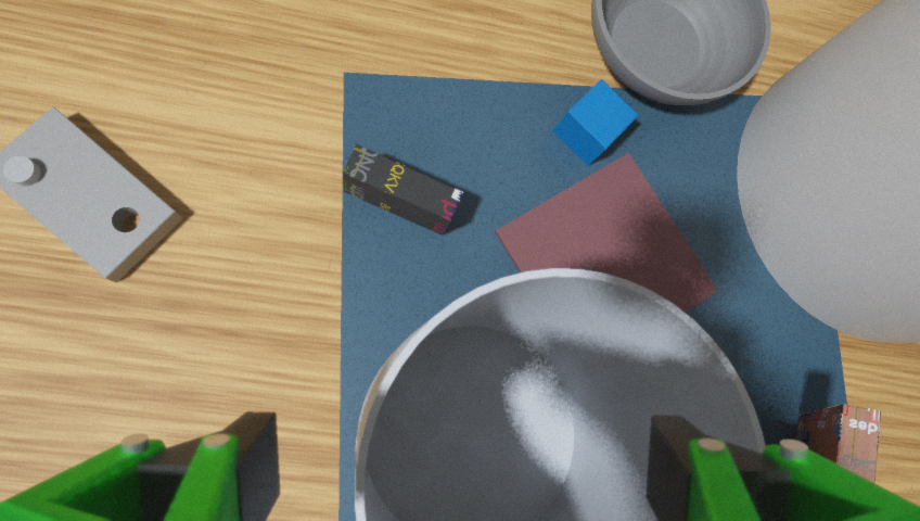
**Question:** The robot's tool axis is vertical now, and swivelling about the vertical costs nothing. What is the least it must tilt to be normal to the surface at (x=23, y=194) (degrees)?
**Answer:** 0°.

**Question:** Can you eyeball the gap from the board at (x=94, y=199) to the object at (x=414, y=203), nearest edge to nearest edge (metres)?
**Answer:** 0.083 m.

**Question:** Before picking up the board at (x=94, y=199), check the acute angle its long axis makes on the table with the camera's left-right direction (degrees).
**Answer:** 40°.

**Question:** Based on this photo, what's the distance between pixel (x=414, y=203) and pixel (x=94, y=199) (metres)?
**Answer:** 0.155 m.

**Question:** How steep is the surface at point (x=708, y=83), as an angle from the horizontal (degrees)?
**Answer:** 49°.

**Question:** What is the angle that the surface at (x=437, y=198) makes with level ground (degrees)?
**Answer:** 0°.

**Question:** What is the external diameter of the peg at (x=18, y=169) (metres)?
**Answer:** 0.013 m.

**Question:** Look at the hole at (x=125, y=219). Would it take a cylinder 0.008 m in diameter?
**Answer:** Yes.

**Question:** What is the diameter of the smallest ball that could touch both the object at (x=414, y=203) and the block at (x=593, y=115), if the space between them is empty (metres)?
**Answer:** 0.077 m.

